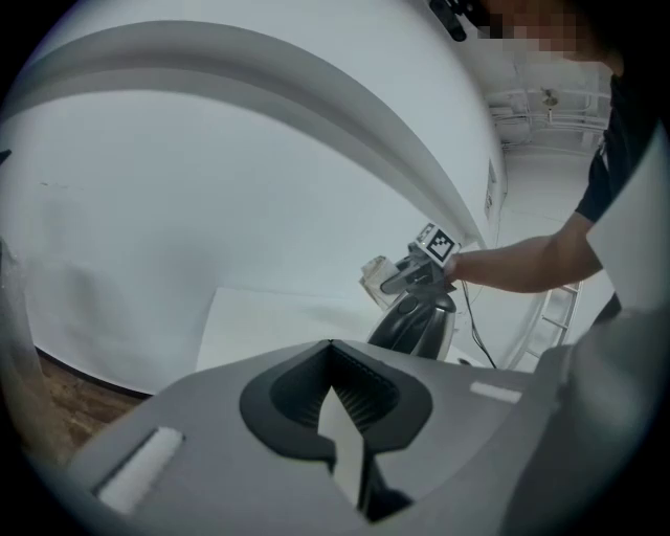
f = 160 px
what is distance of the spot at (347, 291) to the camera
(1) 1.491 meters
(2) 0.688 meters
2

Depth check: which is nearer the camera, the spot at (354, 306) or the spot at (418, 229)?
(1) the spot at (418, 229)
(2) the spot at (354, 306)
2

What's the as-the-crow-flies distance from the spot at (460, 146) to the spot at (418, 229)?
(1) 0.874 meters
(2) 0.519 meters
2

